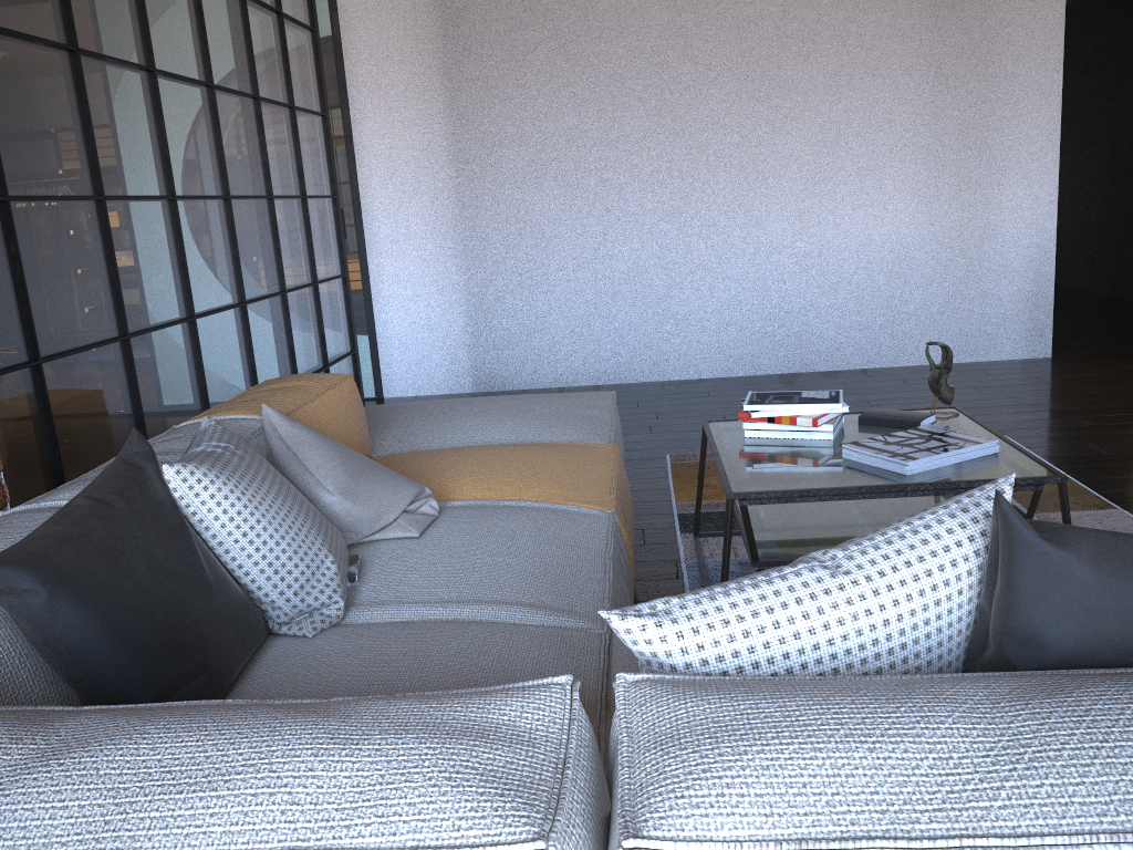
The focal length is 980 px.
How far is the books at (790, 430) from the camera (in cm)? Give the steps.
Opposite edges: (744, 434), (841, 427)
Physical size ≈ 27.9 cm
Size in pixels = √((841 − 744)² + (434 − 427)²) = 97 px
Depth = focal length × physical size / size in pixels = 980 × 27.9 / 97 = 281.9 cm
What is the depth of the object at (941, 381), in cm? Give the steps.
Opposite edges: (928, 341), (934, 411)
Physical size ≈ 20.2 cm
Size in pixels = √((934 − 928)² + (411 − 341)²) = 70 px
Depth = focal length × physical size / size in pixels = 980 × 20.2 / 70 = 282.8 cm
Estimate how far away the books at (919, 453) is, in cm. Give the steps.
Opposite edges: (866, 465), (997, 439)
Physical size ≈ 33.6 cm
Size in pixels = √((997 − 866)² + (465 − 439)²) = 134 px
Depth = focal length × physical size / size in pixels = 980 × 33.6 / 134 = 245.7 cm
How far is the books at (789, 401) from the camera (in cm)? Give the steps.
Opposite edges: (742, 403), (845, 402)
Physical size ≈ 29.0 cm
Size in pixels = √((845 − 742)² + (403 − 402)²) = 103 px
Depth = focal length × physical size / size in pixels = 980 × 29.0 / 103 = 275.9 cm
